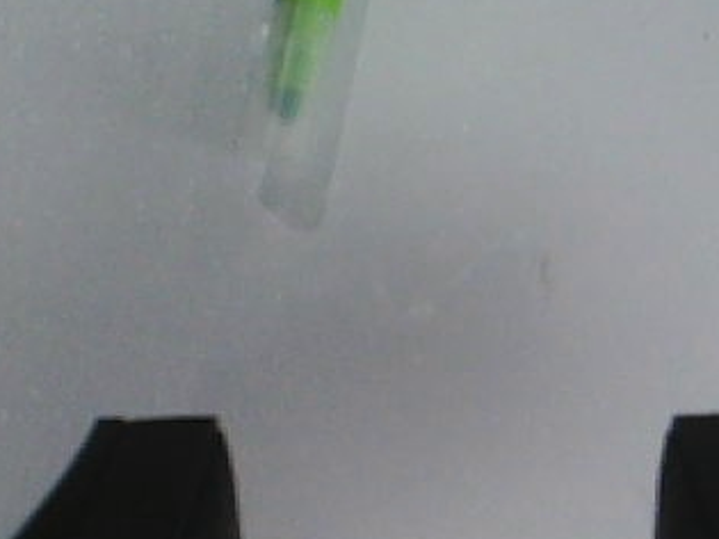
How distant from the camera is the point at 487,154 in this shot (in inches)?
10.37

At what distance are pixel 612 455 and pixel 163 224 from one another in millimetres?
115

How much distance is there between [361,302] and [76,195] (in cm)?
7.0

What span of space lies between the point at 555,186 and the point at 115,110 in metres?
0.105

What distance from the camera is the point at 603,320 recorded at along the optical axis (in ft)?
0.844

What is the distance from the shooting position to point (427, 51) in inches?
10.53

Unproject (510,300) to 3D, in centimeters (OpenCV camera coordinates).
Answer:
(3.5, 0.7, 25.8)

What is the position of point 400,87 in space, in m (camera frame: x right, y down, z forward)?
(0.010, -0.043, 0.266)

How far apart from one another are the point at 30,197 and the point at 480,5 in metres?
0.115

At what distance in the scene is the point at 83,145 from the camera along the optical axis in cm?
26.4

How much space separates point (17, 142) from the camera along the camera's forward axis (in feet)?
0.866

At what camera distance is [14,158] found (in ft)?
0.864

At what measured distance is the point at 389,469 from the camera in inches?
9.92

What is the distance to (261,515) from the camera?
0.251 metres

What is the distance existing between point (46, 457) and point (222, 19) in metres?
0.108

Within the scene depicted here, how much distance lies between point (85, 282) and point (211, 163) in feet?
0.127

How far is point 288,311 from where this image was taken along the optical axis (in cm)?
25.8

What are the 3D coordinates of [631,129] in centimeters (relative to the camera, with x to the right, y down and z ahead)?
(6.5, -3.4, 26.4)
